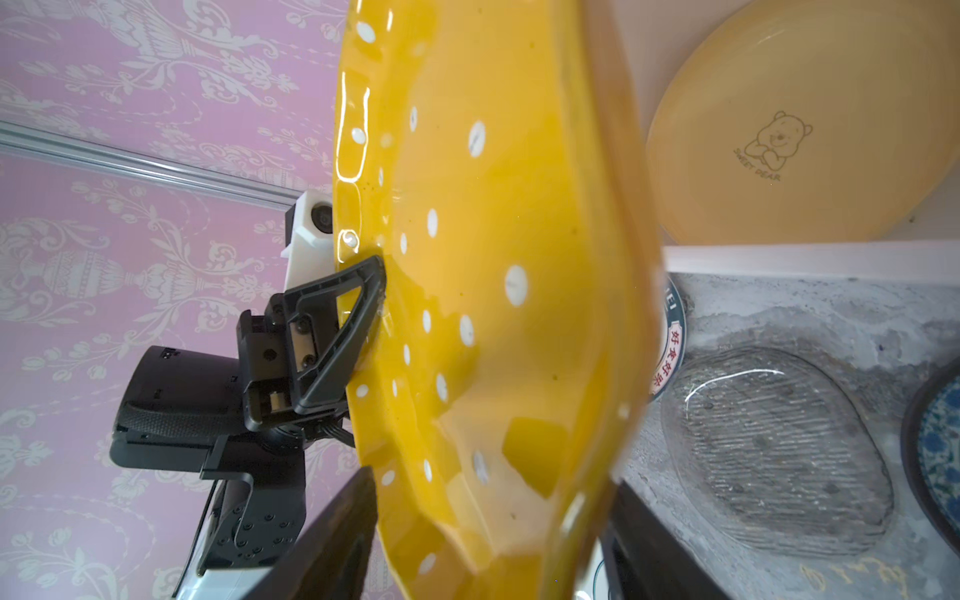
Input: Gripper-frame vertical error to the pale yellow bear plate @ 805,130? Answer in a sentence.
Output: The up/down offset of the pale yellow bear plate @ 805,130 from the tool axis, in gripper coordinates, is 3.1 inches up.
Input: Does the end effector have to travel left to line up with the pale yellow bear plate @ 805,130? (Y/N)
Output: N
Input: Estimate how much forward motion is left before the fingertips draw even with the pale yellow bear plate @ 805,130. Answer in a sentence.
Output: The pale yellow bear plate @ 805,130 lies ahead of the gripper tips, along the gripper axis, by 8.8 inches.
